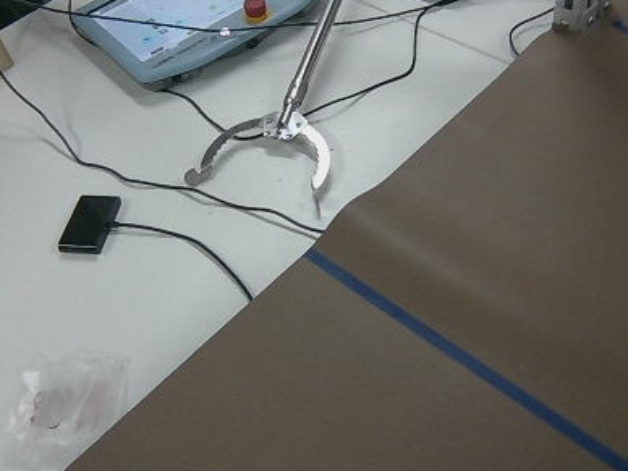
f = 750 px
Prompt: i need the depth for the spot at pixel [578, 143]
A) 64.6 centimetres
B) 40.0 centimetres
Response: A

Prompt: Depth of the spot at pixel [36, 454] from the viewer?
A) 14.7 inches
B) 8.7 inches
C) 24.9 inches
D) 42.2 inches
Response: C

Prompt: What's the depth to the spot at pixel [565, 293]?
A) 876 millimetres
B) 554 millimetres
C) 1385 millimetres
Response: B

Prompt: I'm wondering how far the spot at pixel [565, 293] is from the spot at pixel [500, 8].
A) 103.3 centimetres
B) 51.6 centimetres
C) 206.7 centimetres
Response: B

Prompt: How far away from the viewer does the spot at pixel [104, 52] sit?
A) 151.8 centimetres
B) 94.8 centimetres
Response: B

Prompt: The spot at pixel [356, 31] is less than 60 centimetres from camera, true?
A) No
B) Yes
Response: A

